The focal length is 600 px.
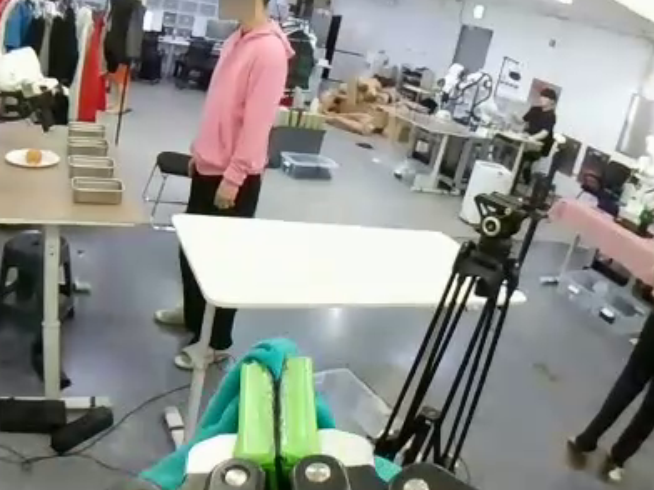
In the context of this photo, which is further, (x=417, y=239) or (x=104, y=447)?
(x=417, y=239)

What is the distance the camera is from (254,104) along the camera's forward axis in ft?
7.037

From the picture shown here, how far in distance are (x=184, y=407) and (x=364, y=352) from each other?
1127 mm

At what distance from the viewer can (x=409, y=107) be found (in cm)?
603.8

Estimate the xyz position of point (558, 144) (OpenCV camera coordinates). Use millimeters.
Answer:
(2178, -948, 5387)

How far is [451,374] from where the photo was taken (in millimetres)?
3180

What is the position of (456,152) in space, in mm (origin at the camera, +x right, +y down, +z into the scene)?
(1301, -929, 5963)

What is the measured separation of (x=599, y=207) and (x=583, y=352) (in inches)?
59.42

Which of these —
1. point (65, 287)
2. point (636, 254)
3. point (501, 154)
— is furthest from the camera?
point (501, 154)

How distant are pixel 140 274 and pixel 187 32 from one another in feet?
12.697

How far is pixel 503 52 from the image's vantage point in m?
6.179

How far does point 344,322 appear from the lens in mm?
3460

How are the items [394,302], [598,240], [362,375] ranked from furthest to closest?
[598,240]
[362,375]
[394,302]

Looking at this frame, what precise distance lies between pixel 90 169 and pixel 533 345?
107.51 inches

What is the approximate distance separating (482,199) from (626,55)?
524.2cm

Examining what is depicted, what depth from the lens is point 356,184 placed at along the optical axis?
211.07 inches

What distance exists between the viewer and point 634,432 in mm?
2440

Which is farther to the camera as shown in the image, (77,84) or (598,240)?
(598,240)

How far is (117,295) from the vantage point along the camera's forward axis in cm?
305.6

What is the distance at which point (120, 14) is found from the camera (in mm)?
3403

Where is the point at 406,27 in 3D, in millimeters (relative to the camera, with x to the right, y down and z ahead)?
(837, -2273, 6039)

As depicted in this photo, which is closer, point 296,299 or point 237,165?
point 296,299

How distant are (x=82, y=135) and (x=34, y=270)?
2.050 feet
